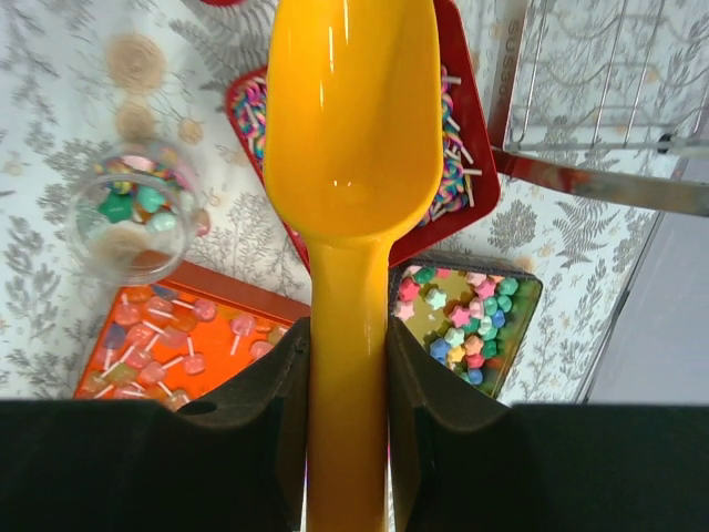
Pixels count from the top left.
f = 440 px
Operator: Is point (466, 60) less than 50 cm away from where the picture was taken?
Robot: yep
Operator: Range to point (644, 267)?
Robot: about 57.9 cm
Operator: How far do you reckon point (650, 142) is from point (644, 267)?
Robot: about 17.3 cm
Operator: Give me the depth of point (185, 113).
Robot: about 33.5 cm
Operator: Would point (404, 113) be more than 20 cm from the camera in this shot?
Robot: nope
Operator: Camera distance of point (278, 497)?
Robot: about 7.1 cm
